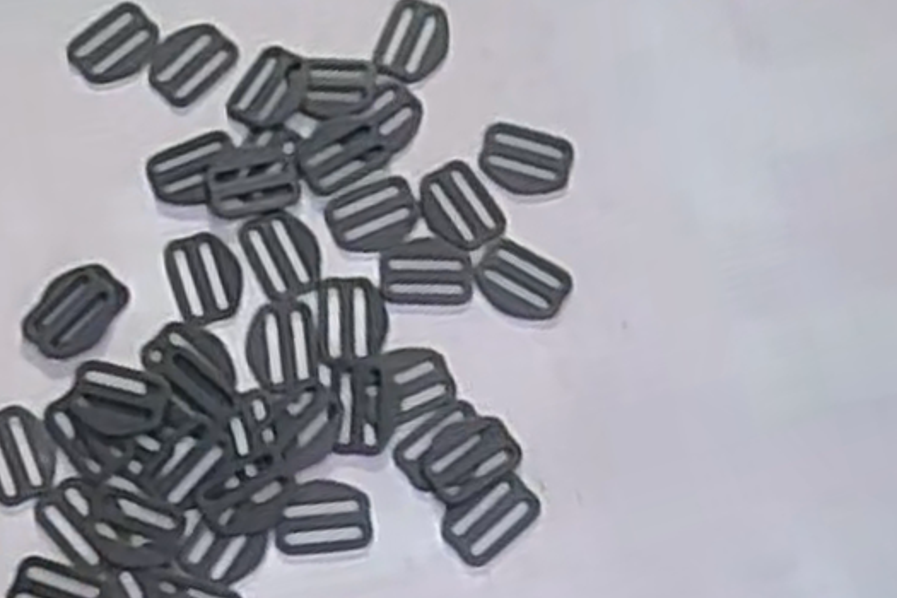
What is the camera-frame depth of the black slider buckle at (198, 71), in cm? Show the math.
Edges: (157, 92), (219, 30)
Physical span parallel to the image plane ≈ 3.2 cm
Span in pixels = √((219 - 157)² + (92 - 30)²) = 88 px
Focal length ≈ 1300 px
Distance = focal length · physical span / span in pixels = 1300 · 3.2 / 88 = 47.3 cm
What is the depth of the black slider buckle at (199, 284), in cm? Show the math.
Edges: (203, 232), (203, 325)
Physical span parallel to the image plane ≈ 3.2 cm
Span in pixels = 325 - 232 = 93 px
Distance = focal length · physical span / span in pixels = 1300 · 3.2 / 93 = 44.7 cm
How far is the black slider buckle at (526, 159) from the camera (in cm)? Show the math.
Edges: (478, 159), (574, 159)
Physical span parallel to the image plane ≈ 3.4 cm
Span in pixels = 574 - 478 = 96 px
Distance = focal length · physical span / span in pixels = 1300 · 3.4 / 96 = 46.0 cm
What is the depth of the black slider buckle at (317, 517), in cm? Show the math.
Edges: (273, 527), (373, 527)
Physical span parallel to the image plane ≈ 3.3 cm
Span in pixels = 373 - 273 = 100 px
Distance = focal length · physical span / span in pixels = 1300 · 3.3 / 100 = 42.9 cm
